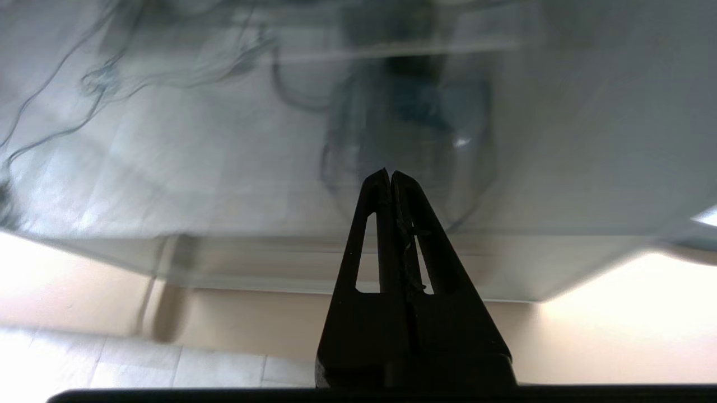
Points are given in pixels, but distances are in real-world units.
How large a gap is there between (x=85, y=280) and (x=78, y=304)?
29 millimetres

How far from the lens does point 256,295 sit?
39.4 cm

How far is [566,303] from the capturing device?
34.1 cm

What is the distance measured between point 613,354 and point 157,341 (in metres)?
0.437

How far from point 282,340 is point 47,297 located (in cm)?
31.1

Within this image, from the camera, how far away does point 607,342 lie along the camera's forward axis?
323mm

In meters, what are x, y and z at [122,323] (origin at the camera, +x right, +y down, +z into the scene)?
(-0.267, 0.137, 0.412)

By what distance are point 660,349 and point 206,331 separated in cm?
43.2

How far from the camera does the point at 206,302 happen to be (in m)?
0.403

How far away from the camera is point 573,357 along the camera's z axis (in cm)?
32.3

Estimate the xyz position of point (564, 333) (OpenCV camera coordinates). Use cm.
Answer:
(18.6, 11.9, 33.1)

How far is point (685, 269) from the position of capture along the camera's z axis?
1.096ft

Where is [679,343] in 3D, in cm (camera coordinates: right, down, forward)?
(27.7, 12.1, 31.4)

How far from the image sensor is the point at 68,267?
45.6 centimetres

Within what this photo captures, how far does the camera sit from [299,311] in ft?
1.243

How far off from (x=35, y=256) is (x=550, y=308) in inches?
24.21

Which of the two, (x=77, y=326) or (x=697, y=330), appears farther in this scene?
(x=77, y=326)

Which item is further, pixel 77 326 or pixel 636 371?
pixel 77 326

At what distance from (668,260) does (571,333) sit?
117mm

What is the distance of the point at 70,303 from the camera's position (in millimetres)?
435
